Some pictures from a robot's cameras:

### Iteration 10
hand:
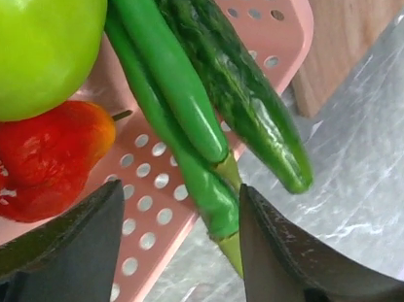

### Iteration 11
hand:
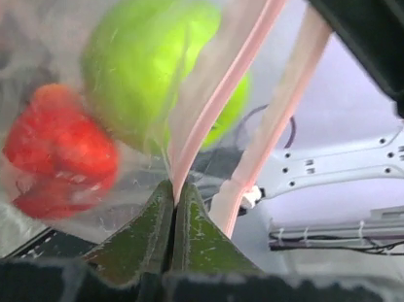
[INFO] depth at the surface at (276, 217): 0.904 m.
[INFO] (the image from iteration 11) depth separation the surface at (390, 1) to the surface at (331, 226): 0.670 m.
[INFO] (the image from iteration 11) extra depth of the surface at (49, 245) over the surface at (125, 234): 0.341 m.
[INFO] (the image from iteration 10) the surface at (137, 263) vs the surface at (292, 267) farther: The surface at (137, 263).
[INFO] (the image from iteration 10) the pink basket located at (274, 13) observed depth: 0.226 m.
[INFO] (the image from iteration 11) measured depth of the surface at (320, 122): 0.782 m.
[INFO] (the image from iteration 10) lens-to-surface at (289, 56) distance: 0.230 m.
